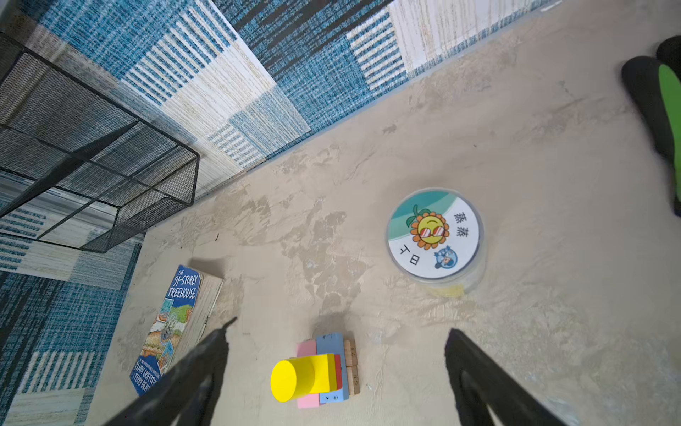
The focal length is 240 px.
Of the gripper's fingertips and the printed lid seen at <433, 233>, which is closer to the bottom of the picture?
The gripper's fingertips are nearer the bottom of the picture than the printed lid seen at <433, 233>.
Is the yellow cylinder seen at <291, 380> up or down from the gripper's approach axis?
You'd move down.
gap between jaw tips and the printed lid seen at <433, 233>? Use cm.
It's 14 centimetres.
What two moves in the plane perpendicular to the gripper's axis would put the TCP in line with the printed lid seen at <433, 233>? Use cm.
Move 9 centimetres to the right and 2 centimetres down.
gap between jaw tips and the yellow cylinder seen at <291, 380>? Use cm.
It's 16 centimetres.
